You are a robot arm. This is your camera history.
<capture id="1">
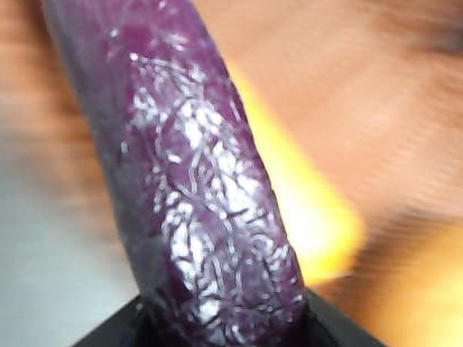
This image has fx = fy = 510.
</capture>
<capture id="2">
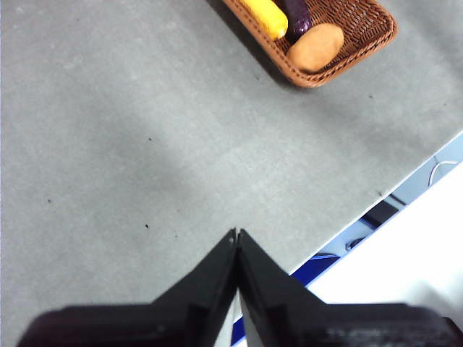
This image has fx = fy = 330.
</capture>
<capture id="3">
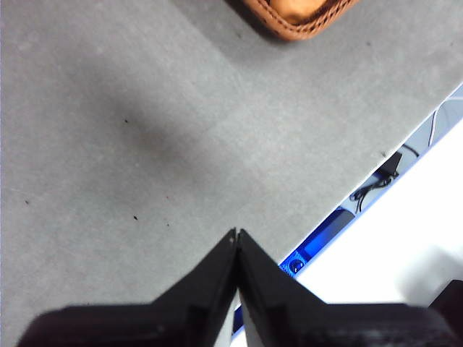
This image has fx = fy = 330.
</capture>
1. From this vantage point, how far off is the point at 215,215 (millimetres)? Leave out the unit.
390
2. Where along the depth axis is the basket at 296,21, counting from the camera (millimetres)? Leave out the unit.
426
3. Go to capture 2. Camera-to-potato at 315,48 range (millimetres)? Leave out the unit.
488
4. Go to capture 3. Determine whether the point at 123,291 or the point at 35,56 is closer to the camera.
point at 123,291
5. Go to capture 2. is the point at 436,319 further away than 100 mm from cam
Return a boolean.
false
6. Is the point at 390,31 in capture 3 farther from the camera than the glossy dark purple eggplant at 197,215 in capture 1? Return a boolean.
true
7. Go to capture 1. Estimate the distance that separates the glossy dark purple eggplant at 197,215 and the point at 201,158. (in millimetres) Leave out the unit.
12
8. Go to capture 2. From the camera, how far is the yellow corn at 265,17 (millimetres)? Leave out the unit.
498
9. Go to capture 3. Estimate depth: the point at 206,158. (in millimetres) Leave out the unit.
406
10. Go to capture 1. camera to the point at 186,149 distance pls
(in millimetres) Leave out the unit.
104
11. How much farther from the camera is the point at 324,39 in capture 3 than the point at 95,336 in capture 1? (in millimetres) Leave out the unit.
356
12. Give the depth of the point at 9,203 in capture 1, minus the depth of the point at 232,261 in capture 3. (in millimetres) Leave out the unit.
239
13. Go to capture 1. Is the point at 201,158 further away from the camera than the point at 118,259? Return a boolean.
false
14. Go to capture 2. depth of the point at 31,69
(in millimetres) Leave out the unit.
472
